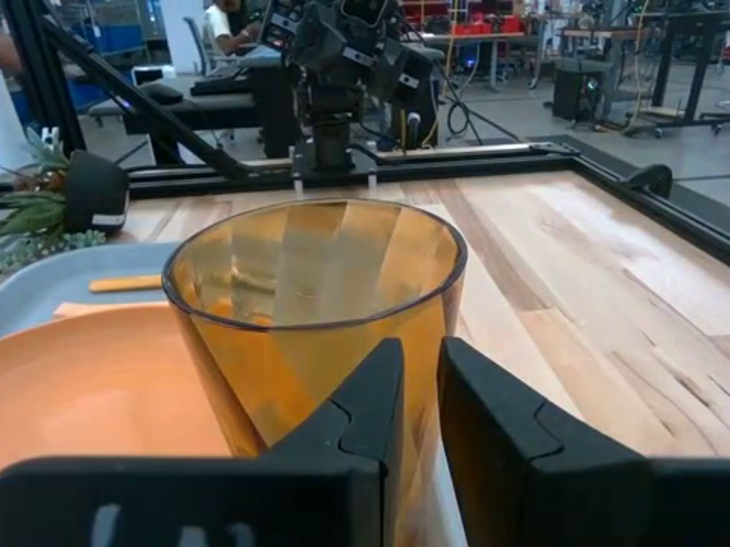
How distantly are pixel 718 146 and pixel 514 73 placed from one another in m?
2.08

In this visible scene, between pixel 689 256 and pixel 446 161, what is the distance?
0.38 metres

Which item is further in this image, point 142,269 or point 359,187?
point 359,187

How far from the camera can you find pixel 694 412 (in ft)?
0.98

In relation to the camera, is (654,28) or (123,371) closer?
(123,371)

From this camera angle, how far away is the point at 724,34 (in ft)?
12.14

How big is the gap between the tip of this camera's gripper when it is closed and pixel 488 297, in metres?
0.33

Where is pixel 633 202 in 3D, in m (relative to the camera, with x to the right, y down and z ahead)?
(0.331, -0.087, 0.600)

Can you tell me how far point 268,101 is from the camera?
107.4cm

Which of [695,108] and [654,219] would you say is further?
[695,108]

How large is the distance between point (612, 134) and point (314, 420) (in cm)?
468.9

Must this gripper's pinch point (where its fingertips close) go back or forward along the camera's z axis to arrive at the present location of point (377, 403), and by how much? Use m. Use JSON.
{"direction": "back", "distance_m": 0.035}

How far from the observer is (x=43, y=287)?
0.46m

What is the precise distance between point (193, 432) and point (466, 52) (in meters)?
5.33

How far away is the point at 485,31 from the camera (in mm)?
4801

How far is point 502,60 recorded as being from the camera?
497.1cm

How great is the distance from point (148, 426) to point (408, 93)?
0.42 m

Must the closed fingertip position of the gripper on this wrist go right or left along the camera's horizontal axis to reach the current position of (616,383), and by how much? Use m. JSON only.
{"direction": "right", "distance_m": 0.156}

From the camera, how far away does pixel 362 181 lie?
0.72 metres

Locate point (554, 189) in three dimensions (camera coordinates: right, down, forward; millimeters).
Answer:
(258, -115, 667)

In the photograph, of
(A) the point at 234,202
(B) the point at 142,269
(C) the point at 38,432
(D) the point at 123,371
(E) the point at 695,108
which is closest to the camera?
(C) the point at 38,432

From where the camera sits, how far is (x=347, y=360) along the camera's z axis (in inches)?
4.70

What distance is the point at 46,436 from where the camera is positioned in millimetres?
294

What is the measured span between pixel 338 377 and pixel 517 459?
6.5cm

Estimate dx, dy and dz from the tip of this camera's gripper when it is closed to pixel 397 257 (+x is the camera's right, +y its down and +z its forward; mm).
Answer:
(-1, -25, 66)

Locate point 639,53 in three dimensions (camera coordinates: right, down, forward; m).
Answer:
(2.397, -1.919, 4.240)

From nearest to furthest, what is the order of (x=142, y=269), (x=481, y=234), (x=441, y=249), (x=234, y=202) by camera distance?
(x=441, y=249) < (x=142, y=269) < (x=481, y=234) < (x=234, y=202)
